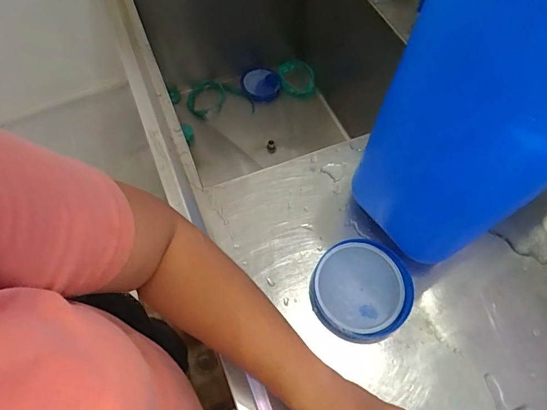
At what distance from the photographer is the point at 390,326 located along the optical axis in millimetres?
457

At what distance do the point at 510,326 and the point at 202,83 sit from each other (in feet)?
3.199

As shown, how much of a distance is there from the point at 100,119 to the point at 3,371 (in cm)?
116.0

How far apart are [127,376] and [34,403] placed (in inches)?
1.90

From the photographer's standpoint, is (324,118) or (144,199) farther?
(324,118)

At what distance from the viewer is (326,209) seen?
543 millimetres

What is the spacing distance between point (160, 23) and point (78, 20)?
194 mm

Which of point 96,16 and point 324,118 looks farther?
point 324,118

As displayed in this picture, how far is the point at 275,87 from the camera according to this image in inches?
45.72

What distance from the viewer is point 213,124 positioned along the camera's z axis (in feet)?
3.519

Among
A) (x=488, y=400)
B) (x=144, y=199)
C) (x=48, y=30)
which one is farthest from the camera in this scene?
(x=48, y=30)

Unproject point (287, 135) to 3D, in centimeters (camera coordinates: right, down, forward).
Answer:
(4.1, -19.3, 105.1)

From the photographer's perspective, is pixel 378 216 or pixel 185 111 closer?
pixel 378 216

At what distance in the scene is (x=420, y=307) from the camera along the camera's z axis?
0.473m

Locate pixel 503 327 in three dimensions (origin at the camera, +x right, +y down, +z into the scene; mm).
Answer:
(286, 151, 464)

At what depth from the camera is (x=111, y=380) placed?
7.95 inches

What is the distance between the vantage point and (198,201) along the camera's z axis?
557 millimetres

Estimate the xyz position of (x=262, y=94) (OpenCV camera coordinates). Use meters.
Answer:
(-0.033, -0.331, 1.131)

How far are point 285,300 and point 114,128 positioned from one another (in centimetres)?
97.0

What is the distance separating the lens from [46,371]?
0.587 feet

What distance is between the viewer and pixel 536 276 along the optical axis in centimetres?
49.8

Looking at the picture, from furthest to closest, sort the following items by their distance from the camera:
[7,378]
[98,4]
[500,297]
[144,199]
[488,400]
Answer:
[98,4] > [500,297] > [488,400] > [144,199] > [7,378]

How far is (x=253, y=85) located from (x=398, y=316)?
0.881 meters
